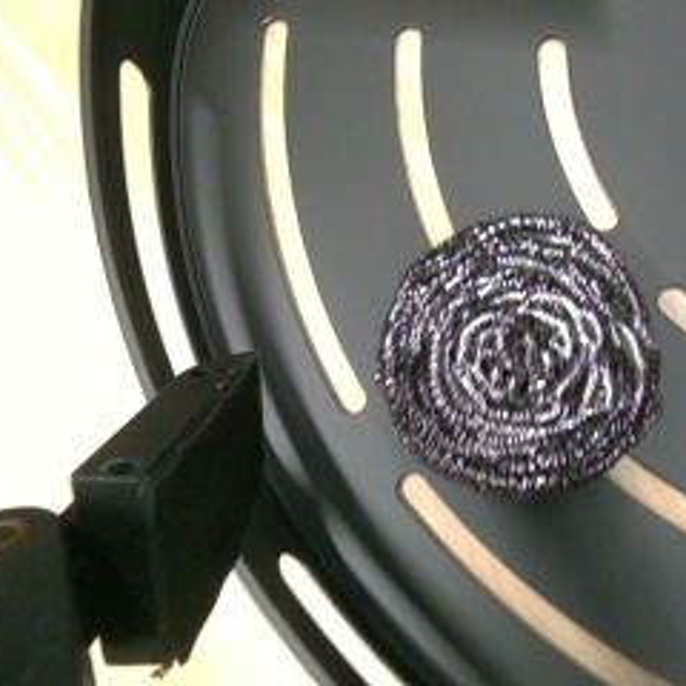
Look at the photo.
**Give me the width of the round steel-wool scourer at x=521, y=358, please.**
54 mm.

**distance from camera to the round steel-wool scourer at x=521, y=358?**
118 mm.

